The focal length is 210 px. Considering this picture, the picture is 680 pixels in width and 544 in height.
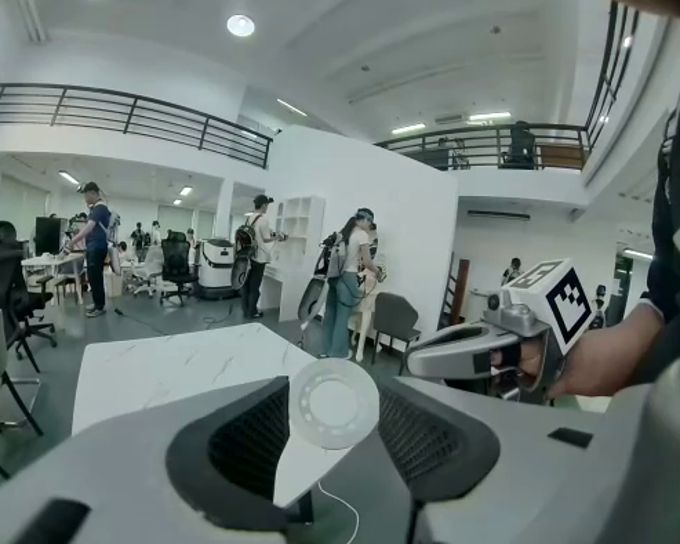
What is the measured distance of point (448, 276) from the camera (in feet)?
7.137

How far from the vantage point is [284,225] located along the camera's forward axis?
3461mm

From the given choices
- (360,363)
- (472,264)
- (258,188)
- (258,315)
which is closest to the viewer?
(360,363)

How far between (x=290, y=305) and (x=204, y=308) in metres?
1.391

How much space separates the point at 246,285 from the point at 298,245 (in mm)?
1037

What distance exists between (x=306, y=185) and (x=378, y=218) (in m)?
1.596

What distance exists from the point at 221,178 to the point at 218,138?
0.930 meters

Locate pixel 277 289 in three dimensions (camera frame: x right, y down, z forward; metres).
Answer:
(-1.040, 0.289, 3.396)

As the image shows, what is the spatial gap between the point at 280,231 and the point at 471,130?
4018 millimetres

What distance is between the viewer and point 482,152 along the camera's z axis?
3304 millimetres

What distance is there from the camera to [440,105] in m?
5.100

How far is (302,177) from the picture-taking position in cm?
351.8

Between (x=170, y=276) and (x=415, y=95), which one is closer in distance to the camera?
(x=170, y=276)

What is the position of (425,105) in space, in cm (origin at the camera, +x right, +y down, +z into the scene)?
(269.8, -518.8, 528.0)

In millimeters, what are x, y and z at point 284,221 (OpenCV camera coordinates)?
(-946, -873, 3468)

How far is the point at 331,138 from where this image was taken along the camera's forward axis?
3.080m

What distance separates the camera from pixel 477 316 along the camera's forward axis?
374.5 centimetres

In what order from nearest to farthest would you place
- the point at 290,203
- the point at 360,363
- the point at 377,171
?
the point at 360,363 < the point at 377,171 < the point at 290,203

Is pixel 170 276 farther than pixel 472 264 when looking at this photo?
No

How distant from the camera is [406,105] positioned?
17.899 ft

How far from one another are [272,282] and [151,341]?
279.5cm

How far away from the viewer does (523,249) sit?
328.7 centimetres
